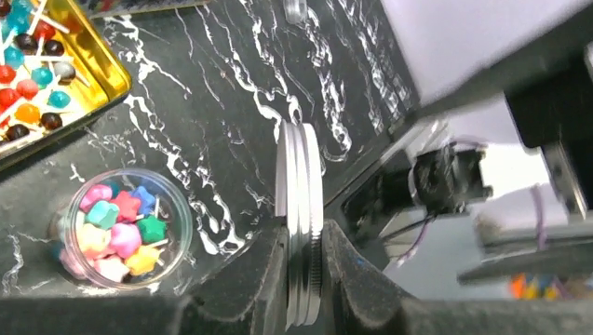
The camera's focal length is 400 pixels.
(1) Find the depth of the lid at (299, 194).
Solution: 5.1 inches
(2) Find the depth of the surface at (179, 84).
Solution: 15.5 inches
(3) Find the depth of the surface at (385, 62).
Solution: 27.0 inches
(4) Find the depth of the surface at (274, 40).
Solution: 19.8 inches
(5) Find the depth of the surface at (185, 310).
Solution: 1.4 inches
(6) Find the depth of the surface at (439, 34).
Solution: 28.3 inches
